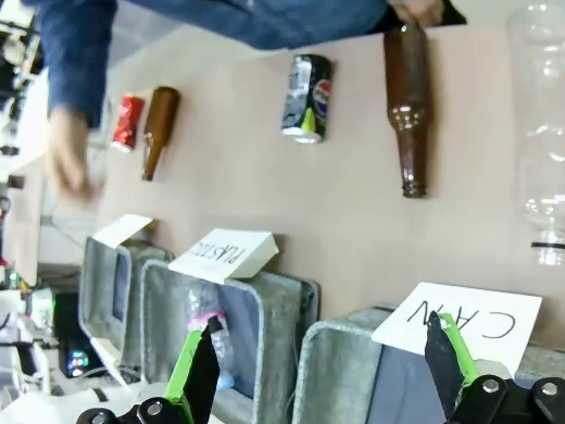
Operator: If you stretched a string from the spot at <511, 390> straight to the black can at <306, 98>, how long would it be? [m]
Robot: 0.437 m.
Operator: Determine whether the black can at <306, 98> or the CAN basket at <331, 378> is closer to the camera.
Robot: The CAN basket.
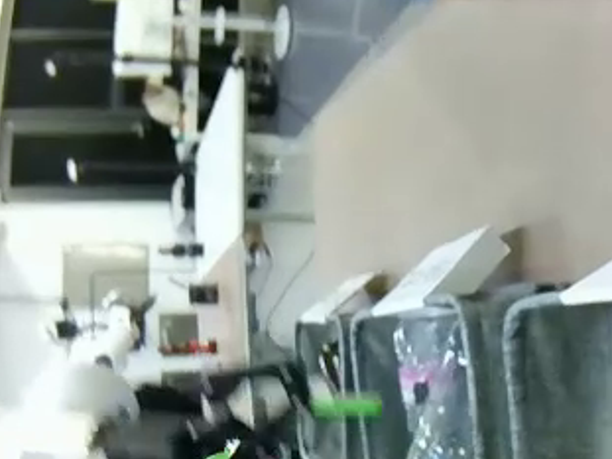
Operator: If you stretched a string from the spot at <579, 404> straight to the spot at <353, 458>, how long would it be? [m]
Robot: 0.385 m.
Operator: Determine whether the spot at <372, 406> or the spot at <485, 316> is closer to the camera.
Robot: The spot at <485, 316>.
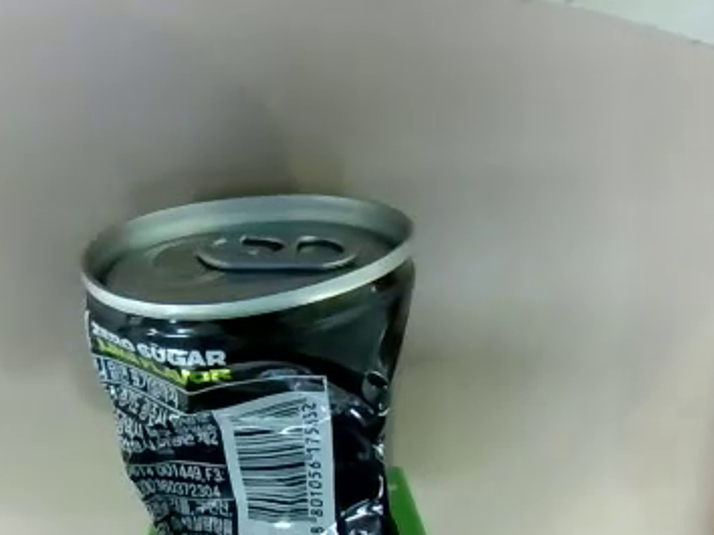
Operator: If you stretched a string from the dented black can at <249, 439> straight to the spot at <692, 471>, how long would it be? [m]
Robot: 0.110 m.
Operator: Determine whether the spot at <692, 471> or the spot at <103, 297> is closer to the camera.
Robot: The spot at <103, 297>.
